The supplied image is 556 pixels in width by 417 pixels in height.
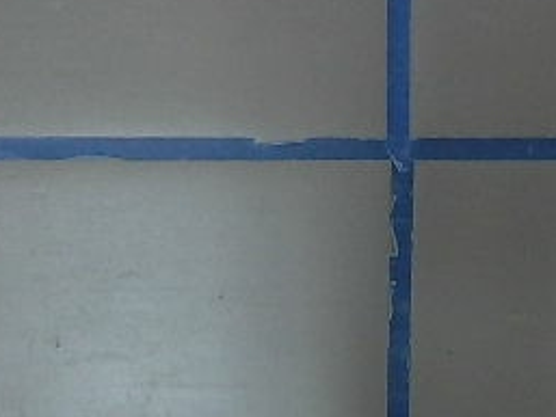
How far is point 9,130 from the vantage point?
1.450ft

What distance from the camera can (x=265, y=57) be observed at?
17.23 inches

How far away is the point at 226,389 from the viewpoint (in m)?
0.446

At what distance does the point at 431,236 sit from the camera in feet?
1.442

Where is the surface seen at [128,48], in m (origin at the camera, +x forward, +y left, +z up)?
(0.439, 0.064, 0.069)

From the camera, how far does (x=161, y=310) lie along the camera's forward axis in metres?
0.444

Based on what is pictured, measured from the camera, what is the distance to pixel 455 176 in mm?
438

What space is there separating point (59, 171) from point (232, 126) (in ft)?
0.257

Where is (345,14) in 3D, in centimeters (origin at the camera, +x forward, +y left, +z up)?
(43.6, -2.9, 8.3)

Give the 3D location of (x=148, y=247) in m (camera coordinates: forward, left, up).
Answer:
(0.443, 0.057, -0.017)

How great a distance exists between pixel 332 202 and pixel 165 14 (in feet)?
0.354

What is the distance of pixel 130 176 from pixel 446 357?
0.161 meters

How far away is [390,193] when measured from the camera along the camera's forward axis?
0.439 m

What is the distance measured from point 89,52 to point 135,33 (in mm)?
21

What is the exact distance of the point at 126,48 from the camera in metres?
0.439

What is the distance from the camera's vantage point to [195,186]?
0.441 meters

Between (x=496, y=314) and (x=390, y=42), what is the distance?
128 mm

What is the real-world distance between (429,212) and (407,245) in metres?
0.017
